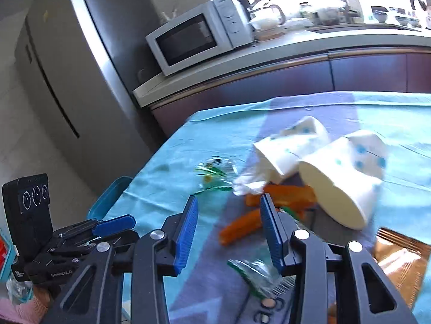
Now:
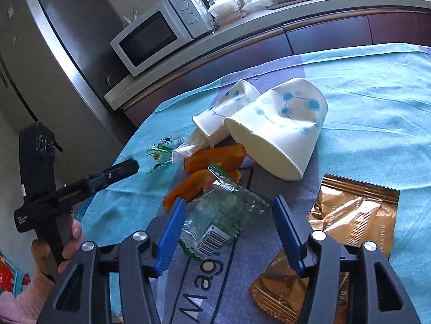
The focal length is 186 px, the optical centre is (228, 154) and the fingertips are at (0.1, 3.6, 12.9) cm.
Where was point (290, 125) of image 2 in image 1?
[364, 180]
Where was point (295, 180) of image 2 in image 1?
[357, 230]
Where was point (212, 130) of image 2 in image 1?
[285, 168]
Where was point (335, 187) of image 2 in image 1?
[387, 239]
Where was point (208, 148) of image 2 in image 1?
[271, 184]
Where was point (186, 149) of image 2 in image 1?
[259, 186]
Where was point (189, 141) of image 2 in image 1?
[253, 173]
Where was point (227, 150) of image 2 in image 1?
[296, 190]
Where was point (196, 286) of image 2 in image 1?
[254, 321]
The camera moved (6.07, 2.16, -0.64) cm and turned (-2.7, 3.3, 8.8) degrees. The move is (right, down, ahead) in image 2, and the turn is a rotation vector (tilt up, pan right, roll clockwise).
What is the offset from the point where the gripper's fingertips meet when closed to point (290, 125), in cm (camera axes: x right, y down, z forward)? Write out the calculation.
Match in image 1: (364, 180)
Lens distortion: too large to triangulate
Depth ≈ 14.0 cm
Right of the camera ≈ 4.9 cm
Down from the camera ≈ -2.3 cm
From the fingertips = (right, down, depth) - fingertips = (4.9, -2.3, 14.0) - (0.1, 3.6, 12.9) = (4.8, -5.9, 1.1) cm
If I closed now, would that point be between the fingertips? no
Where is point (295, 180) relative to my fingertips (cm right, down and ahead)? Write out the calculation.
Match in image 1: (357, 230)
Lens distortion: too large to triangulate
Depth ≈ 14.0 cm
Right of the camera ≈ 5.3 cm
Down from the camera ≈ 2.1 cm
From the fingertips = (right, down, depth) - fingertips = (5.3, 2.1, 14.0) - (0.1, 3.6, 12.9) = (5.2, -1.5, 1.1) cm
If I closed now, would that point be between the fingertips? no
